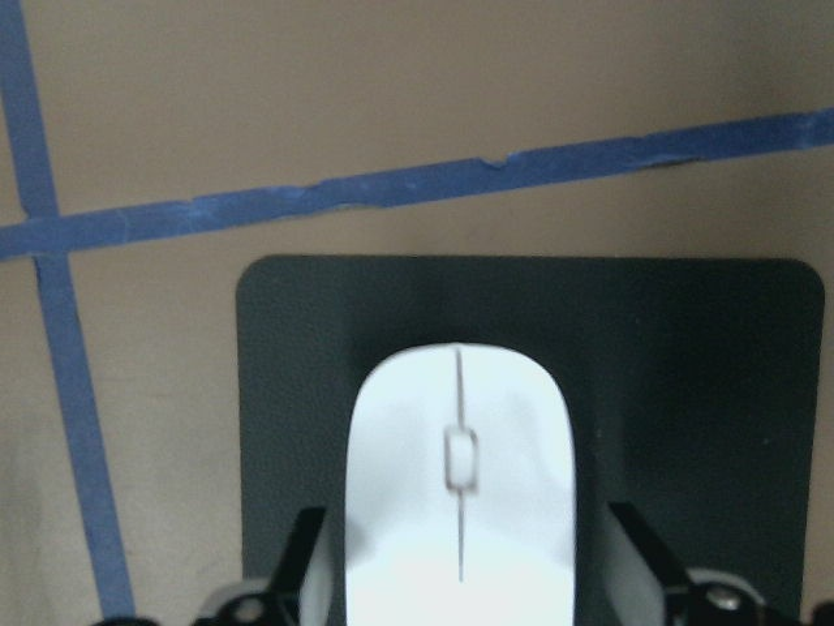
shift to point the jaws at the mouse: left 0.0 in; up 0.5 in
